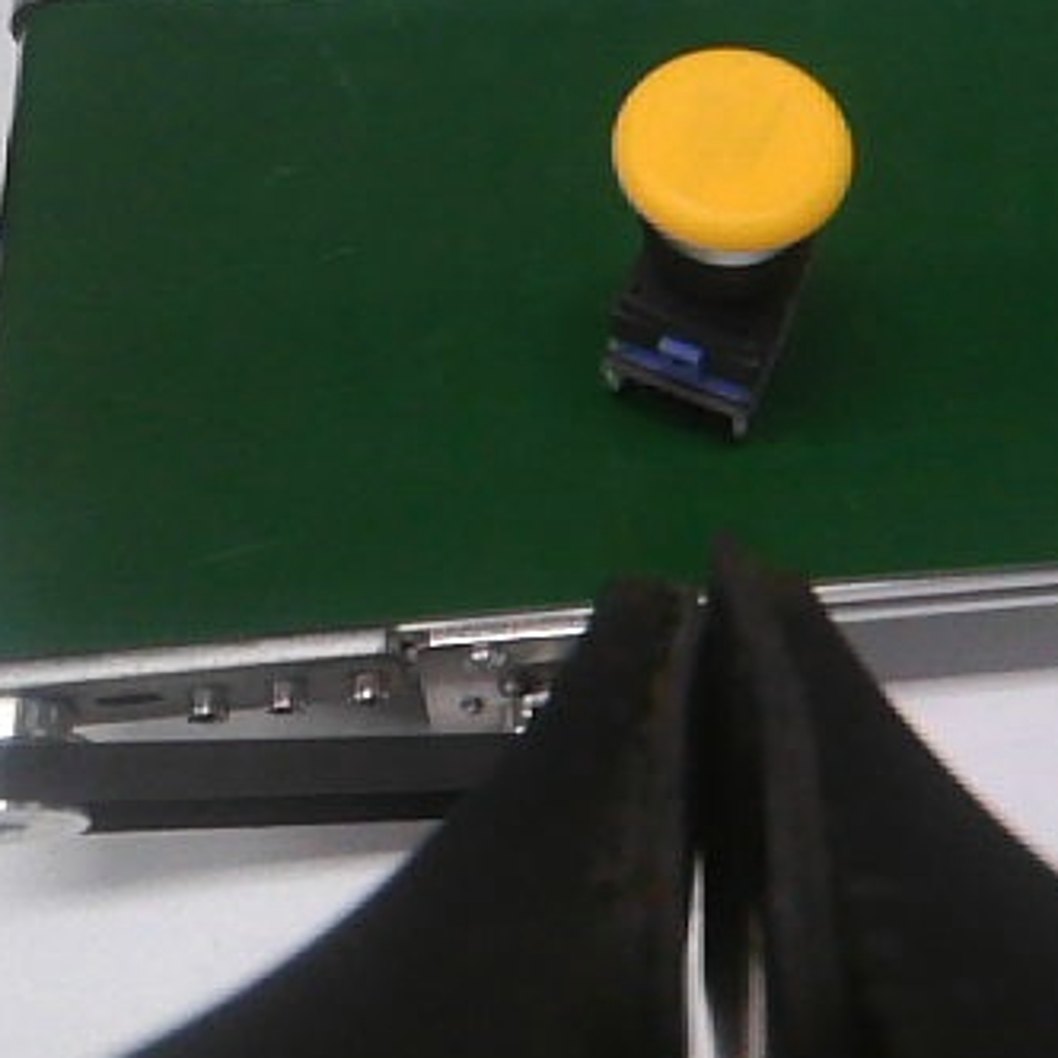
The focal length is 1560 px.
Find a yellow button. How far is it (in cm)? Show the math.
Pixel: (731, 138)
Opposite edges: (616, 149), (852, 149)
Apparent size = 852 − 616 = 236 px
Actual size ≈ 3.8 cm
Distance = focal length × actual size / apparent size = 1560 × 3.8 / 236 = 25.1 cm
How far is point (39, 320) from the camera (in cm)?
30.8
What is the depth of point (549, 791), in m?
0.085
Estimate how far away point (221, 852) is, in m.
0.329
